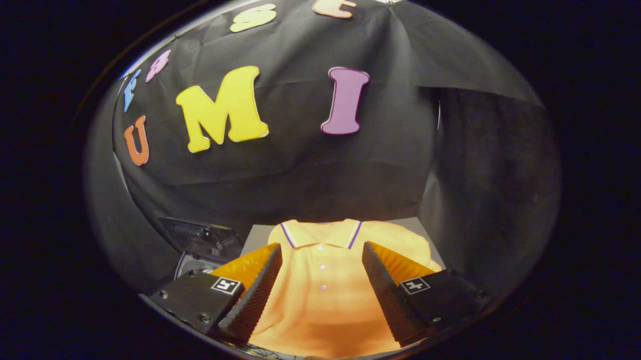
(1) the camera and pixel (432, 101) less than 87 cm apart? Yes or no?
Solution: Yes.
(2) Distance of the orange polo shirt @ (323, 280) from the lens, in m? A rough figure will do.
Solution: I'd say 0.18 m.
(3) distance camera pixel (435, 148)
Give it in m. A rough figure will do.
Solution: Its depth is about 0.47 m.
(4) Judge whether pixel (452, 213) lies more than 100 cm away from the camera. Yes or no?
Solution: No.
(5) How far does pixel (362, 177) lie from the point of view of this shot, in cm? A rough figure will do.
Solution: Roughly 63 cm from the viewpoint.
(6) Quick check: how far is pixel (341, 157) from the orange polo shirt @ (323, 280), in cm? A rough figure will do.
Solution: Around 49 cm.
